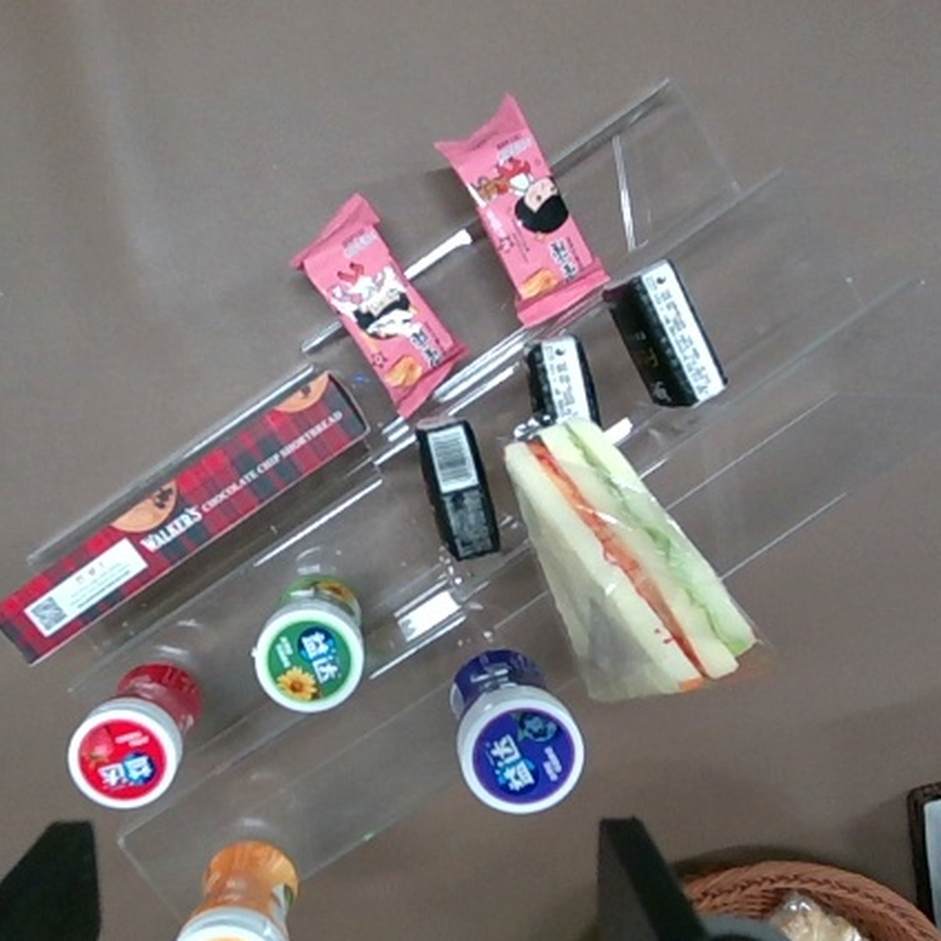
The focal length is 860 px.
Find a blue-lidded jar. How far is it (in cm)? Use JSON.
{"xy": [520, 742], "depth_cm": 37.5}
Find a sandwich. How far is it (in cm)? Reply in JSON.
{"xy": [653, 620], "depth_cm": 36.0}
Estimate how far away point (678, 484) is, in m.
0.591
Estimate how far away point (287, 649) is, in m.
0.435
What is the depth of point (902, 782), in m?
0.628
